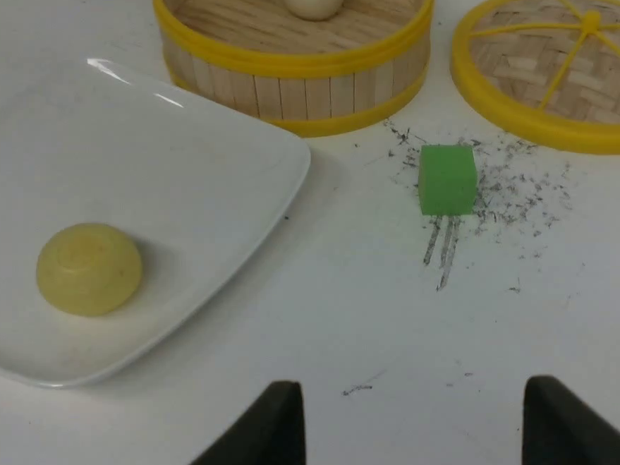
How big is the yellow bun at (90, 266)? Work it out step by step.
True size ≈ 4.9 cm
Endpoints: (90, 223), (90, 317)
Apparent size = 317 - 223 = 94 px
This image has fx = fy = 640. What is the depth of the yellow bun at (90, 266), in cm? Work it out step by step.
Depth = focal length · true size / apparent size = 640 · 4.9 / 94 = 33.4 cm
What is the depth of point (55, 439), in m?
0.300
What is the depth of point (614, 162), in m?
0.437
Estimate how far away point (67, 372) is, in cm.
31.9
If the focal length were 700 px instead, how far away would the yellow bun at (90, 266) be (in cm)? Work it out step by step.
Depth = focal length · true size / apparent size = 700 · 4.9 / 94 = 36.5 cm
